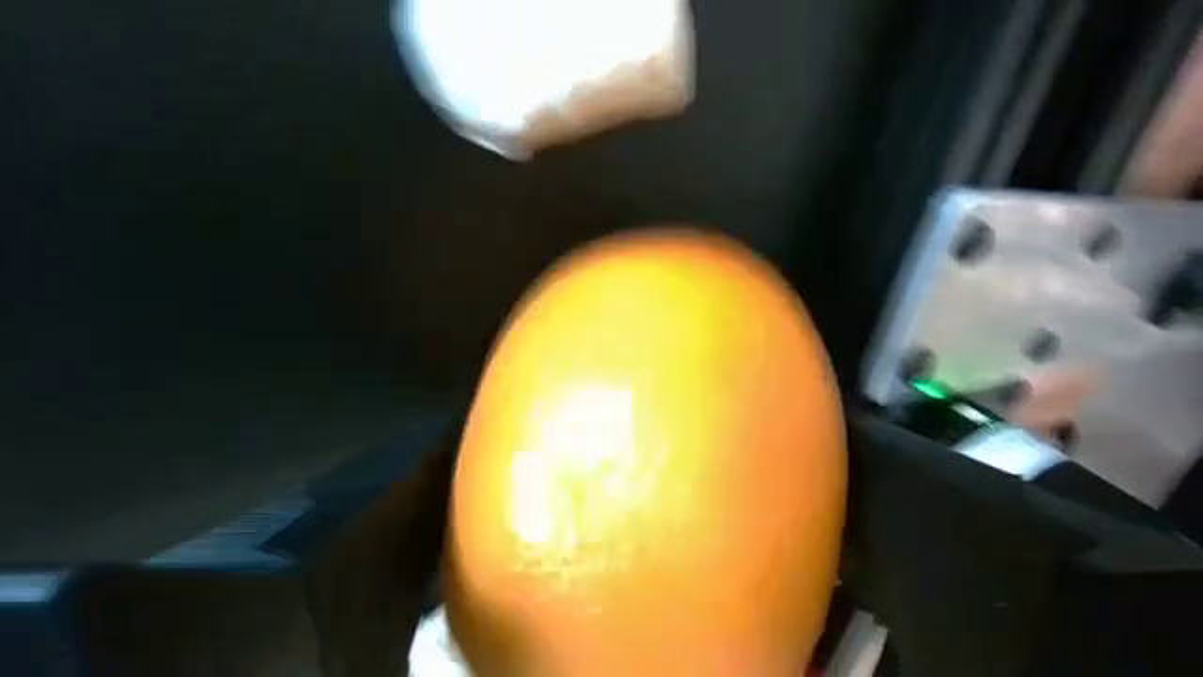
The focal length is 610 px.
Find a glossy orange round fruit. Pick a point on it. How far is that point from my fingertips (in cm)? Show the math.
Where the fingertips would meet: pixel (660, 443), depth ≈ 10.9 cm
Glossy orange round fruit: pixel (645, 461), depth ≈ 6.9 cm
Forward = object depth − fingertip depth = 6.9 − 10.9 = -4.0 cm
Right of the fingertips ≈ -0.6 cm
Down from the fingertips ≈ -0.5 cm
Distance = √(forward² + right² + down²) = √((-4.0)² + (-0.6)² + (-0.5)²) = 4.1 cm
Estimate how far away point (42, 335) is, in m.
0.080
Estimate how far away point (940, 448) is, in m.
0.088
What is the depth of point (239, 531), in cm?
6.3
